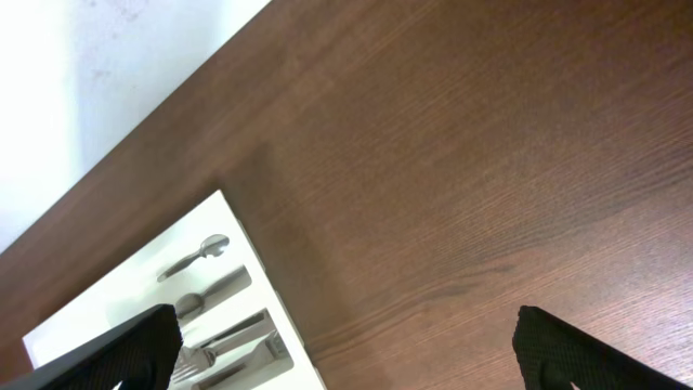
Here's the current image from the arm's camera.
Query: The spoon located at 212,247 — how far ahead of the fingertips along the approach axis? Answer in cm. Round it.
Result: 32 centimeters
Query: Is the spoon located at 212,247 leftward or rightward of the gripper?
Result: left
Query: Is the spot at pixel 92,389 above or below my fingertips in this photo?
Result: below
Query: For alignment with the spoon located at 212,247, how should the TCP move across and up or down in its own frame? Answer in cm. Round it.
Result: left: 18 centimeters / down: 19 centimeters
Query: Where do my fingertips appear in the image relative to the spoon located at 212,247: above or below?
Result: below
